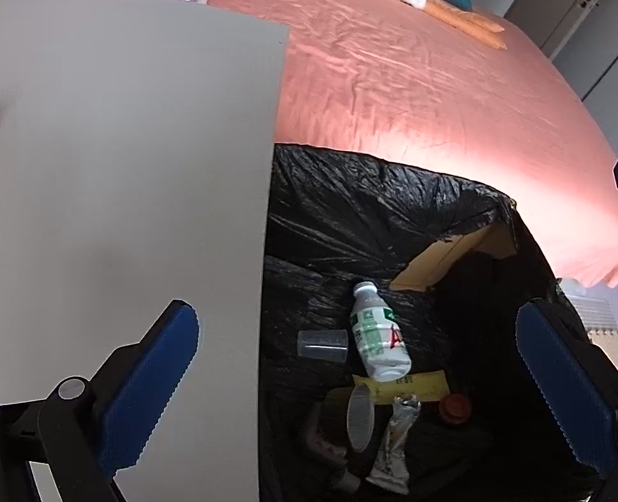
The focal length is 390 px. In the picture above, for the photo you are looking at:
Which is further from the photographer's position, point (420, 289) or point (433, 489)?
point (420, 289)

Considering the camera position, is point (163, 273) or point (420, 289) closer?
point (163, 273)

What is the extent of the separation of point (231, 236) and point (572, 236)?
1.177 m

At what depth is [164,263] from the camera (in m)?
0.176

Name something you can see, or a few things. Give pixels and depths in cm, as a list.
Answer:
- grey tabletop (103, 155): 19.3 cm

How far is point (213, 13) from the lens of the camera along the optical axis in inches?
11.91

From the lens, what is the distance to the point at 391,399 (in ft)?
1.515

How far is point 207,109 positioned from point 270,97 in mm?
50

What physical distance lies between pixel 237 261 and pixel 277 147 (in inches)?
8.05

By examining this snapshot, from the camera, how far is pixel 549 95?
4.152 ft

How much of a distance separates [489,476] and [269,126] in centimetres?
47.7

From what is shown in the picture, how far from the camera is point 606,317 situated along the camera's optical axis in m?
1.433

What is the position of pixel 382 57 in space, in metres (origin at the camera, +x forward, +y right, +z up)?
(0.966, 0.193, 0.524)

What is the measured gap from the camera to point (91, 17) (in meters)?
0.249

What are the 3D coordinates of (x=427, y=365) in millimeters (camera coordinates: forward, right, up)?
(515, 159, -162)

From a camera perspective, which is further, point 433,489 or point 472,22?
point 472,22

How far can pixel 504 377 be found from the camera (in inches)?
17.01

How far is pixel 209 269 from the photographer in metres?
0.183
